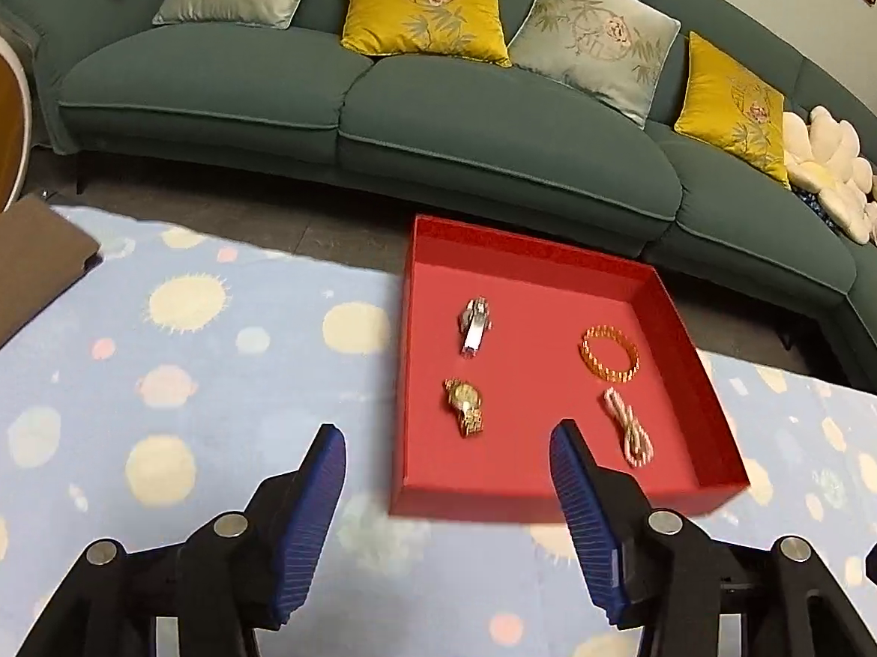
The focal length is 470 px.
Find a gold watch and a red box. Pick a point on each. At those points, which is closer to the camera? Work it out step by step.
Gold watch: at (462, 395), depth ~ 30.4 cm
Red box: at (545, 291), depth ~ 43.0 cm
Compare the depths: 30.4 < 43.0
Closer: gold watch
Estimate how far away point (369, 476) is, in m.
0.26
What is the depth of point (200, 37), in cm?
79.5
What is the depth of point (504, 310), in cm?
39.8
